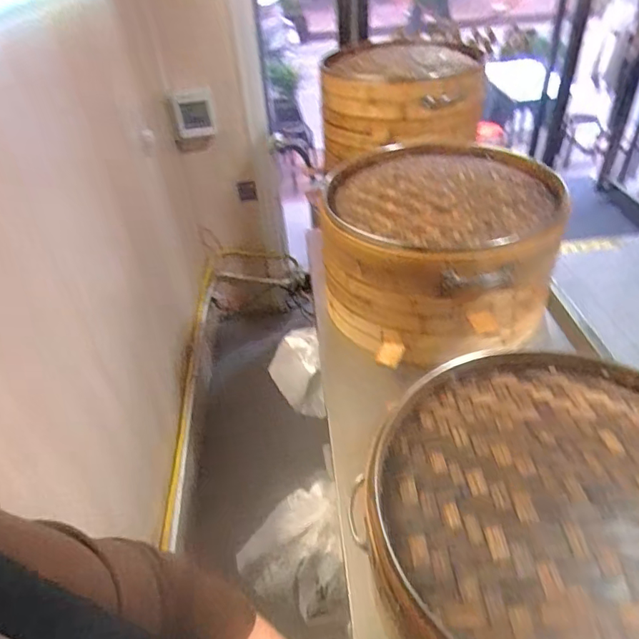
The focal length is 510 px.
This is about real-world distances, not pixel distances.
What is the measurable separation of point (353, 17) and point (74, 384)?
1765 mm

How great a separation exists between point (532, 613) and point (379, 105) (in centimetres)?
118.4

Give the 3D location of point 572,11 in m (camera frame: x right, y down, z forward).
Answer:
(1.046, -1.270, 2.088)

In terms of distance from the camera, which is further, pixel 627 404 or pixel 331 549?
pixel 331 549

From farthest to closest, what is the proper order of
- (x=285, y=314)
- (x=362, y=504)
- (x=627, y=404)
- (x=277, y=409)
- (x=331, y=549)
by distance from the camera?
(x=285, y=314)
(x=277, y=409)
(x=331, y=549)
(x=627, y=404)
(x=362, y=504)

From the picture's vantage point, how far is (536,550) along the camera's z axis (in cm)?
56.0

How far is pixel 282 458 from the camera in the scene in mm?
2080

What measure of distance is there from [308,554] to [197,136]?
139.8 centimetres

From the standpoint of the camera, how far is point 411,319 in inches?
39.19

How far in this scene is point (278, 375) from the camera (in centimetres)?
134.5

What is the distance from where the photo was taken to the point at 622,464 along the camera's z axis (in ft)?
2.10

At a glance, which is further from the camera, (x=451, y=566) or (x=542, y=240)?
(x=542, y=240)

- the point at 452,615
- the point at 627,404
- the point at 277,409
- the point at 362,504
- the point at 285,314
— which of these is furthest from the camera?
the point at 285,314

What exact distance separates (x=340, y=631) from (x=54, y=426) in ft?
2.30

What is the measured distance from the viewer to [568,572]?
1.774 ft

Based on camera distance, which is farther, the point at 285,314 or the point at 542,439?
the point at 285,314

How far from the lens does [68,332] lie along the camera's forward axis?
108.4 centimetres

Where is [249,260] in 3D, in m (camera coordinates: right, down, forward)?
(-0.304, -0.257, 2.204)

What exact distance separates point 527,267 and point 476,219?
0.458ft

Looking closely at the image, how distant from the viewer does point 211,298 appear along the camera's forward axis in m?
2.10

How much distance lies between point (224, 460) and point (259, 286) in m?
0.77

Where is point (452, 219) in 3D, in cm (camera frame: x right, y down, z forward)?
(25.4, -19.0, 96.4)

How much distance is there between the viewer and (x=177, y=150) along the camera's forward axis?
70.86 inches
